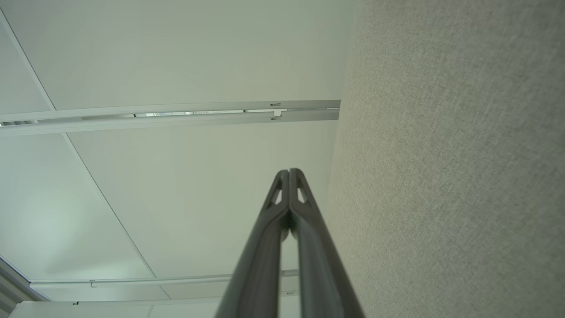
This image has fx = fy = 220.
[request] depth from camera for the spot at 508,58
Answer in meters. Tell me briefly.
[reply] The spot at 508,58 appears at a camera distance of 0.117 meters.
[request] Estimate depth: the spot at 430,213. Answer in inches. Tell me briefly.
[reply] From the viewpoint of this photo, the spot at 430,213 is 7.2 inches away.
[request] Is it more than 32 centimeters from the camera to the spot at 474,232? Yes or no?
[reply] no
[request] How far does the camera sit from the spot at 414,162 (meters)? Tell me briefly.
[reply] The camera sees the spot at 414,162 at a depth of 0.200 meters.
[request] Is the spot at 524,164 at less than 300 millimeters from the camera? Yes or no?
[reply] yes
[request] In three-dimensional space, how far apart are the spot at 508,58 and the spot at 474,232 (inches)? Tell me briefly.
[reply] The distance of the spot at 508,58 from the spot at 474,232 is about 4.4 inches.
